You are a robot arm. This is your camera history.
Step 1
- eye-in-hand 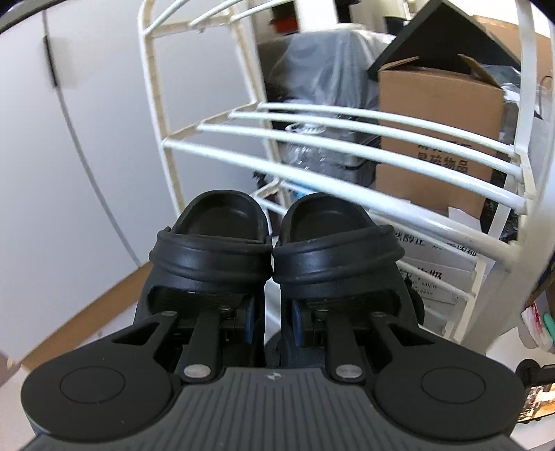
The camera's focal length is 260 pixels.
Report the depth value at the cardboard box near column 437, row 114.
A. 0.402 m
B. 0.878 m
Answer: A
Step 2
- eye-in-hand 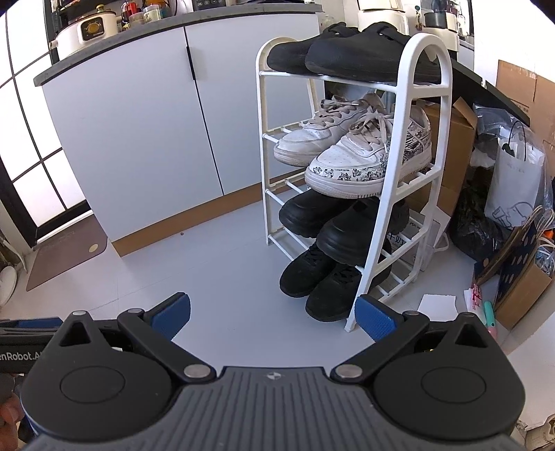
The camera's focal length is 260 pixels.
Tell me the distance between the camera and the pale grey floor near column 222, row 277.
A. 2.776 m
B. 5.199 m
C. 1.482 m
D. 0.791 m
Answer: D
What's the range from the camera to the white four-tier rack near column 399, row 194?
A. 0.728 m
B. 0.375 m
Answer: B
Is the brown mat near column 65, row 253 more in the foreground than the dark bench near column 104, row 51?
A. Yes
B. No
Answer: B
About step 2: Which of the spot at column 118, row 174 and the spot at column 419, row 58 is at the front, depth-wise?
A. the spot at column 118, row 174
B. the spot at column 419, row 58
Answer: B
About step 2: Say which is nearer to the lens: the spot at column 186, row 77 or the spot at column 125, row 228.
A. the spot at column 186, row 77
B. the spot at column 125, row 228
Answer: A
